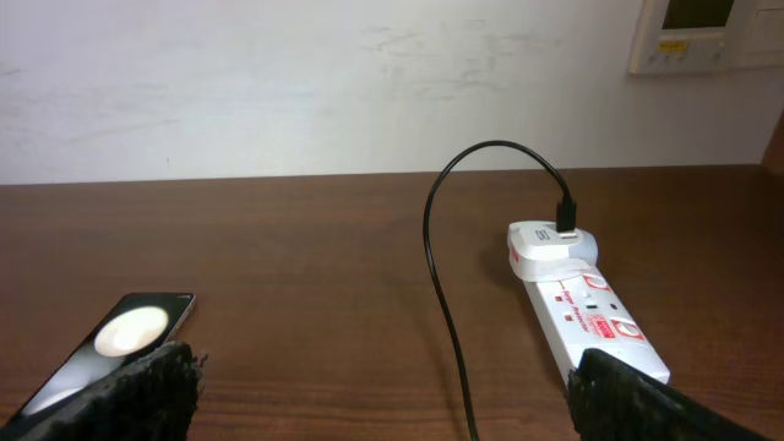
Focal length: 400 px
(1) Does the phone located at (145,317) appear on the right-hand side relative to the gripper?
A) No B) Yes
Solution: A
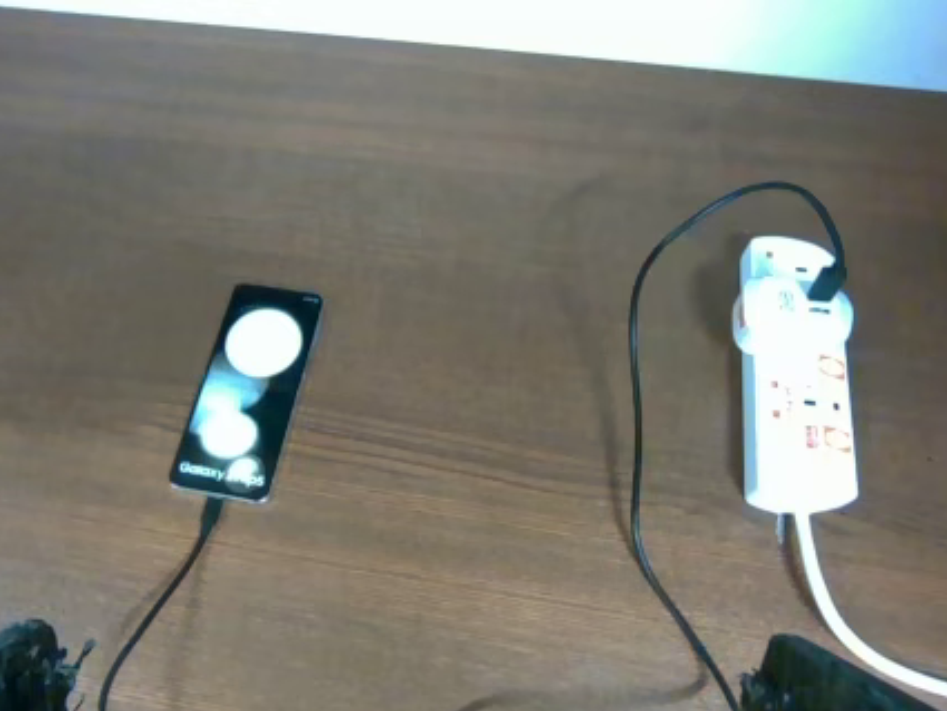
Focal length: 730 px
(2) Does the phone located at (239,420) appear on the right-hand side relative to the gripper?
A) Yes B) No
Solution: B
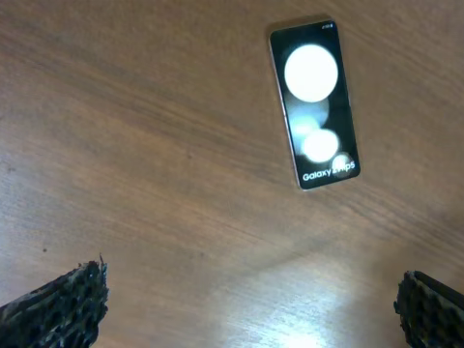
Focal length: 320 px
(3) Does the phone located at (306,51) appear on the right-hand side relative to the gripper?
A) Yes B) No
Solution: A
